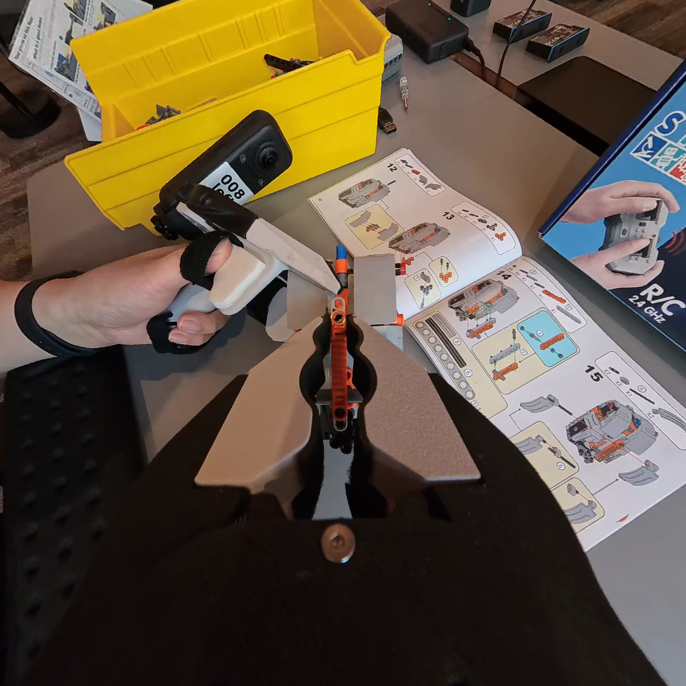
Prompt: What's the depth of the spot at pixel [548, 483] in this frame?
Response: ~188 millimetres.

Prompt: Give me the range from the camera to the spot at pixel [437, 39].
Response: ~366 millimetres.

Prompt: In this picture, how far from the camera is the spot at pixel [684, 440]?
Response: ~187 millimetres.

Prompt: Of the spot at pixel [383, 433] and the spot at pixel [23, 213], which one is farther from the camera?
Response: The spot at pixel [23, 213].

Prompt: Please compute the straight-line distance between the spot at pixel [23, 213] and the spot at pixel [283, 219].
Response: ~2093 millimetres.

Prompt: Let me know whether the spot at pixel [677, 475] is farther from the camera than 430 millimetres. Return a boolean.
Response: False

Prompt: Give an estimate of the distance between the spot at pixel [677, 475] and the spot at pixel [383, 433].
Response: ~233 millimetres.

Prompt: Compute the norm of the vector from the spot at pixel [437, 39] to the spot at pixel [548, 483].
Response: ~511 millimetres.

